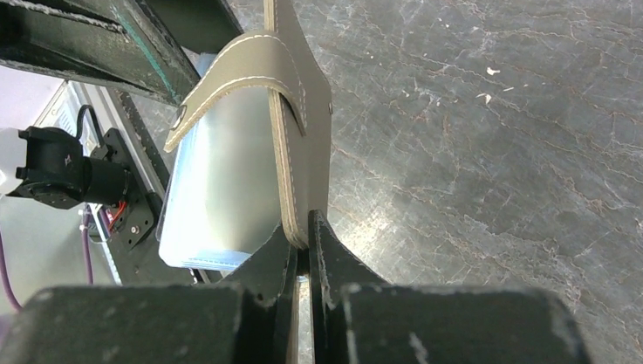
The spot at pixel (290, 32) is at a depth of 5.1 inches.
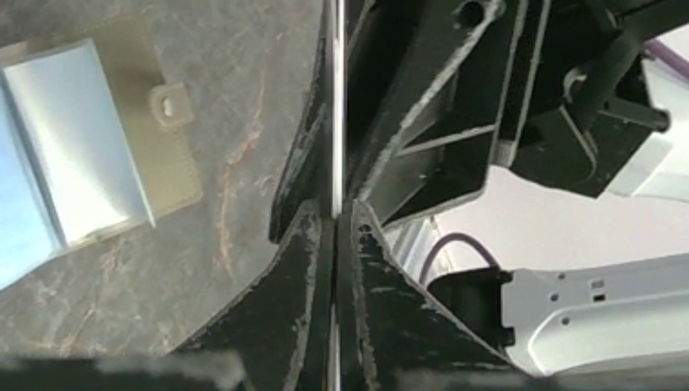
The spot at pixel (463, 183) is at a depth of 10.1 inches.
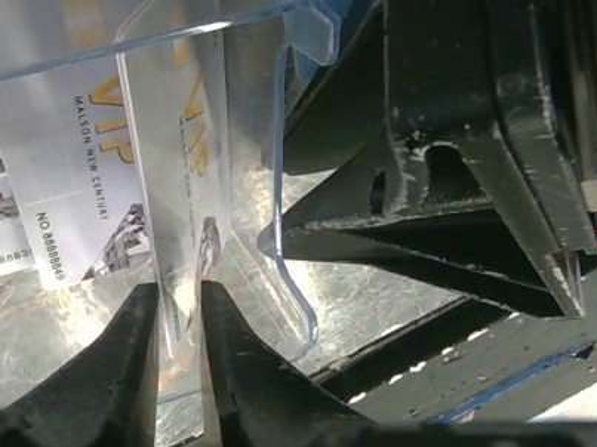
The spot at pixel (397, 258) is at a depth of 6.2 inches.
